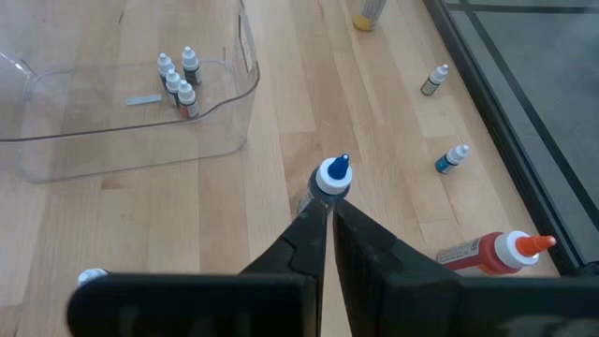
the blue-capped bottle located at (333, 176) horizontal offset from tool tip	Right by 16mm
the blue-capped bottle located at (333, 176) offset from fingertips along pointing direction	124mm
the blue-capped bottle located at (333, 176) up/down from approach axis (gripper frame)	Down by 33mm
